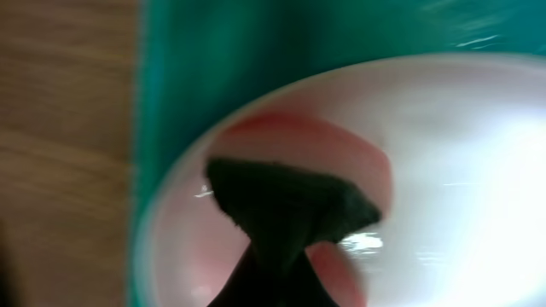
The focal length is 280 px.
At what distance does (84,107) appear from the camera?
0.376 feet

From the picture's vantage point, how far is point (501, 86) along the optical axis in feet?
0.262

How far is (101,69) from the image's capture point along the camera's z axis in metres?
0.107

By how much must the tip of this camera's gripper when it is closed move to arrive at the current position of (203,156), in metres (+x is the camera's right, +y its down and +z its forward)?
(-0.027, -0.033, 0.014)

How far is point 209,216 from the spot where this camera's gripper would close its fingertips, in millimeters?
36

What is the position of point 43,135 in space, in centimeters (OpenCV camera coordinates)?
(-10.5, -0.9, 12.5)

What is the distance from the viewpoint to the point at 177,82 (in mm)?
100

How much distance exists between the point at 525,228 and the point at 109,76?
6.24 inches

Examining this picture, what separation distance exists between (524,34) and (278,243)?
8.8 centimetres

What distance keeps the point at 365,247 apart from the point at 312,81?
0.219ft

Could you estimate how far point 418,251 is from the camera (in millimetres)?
103

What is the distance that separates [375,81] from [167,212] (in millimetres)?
100

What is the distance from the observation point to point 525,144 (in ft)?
0.274

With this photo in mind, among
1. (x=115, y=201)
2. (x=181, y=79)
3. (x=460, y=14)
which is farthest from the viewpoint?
(x=115, y=201)

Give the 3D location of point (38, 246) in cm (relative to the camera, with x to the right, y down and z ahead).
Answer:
(-13.4, 5.2, 15.6)

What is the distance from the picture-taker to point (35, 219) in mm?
148

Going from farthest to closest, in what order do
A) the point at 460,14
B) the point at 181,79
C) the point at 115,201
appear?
1. the point at 115,201
2. the point at 181,79
3. the point at 460,14

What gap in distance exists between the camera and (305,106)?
95 millimetres

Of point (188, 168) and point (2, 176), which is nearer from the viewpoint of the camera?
point (188, 168)

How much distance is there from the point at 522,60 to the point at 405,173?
1.76 inches

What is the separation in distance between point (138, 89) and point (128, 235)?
76 millimetres

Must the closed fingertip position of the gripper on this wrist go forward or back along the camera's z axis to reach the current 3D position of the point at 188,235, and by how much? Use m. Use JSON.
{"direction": "forward", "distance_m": 0.030}

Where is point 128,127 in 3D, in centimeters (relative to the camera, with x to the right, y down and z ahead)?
(-6.0, -1.1, 11.4)

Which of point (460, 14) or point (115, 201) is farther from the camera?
point (115, 201)

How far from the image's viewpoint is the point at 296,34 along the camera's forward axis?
8.7 centimetres

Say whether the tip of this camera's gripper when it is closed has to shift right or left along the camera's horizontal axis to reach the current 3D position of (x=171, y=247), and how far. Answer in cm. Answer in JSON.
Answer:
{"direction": "left", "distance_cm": 4.6}

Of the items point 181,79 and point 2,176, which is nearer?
point 181,79
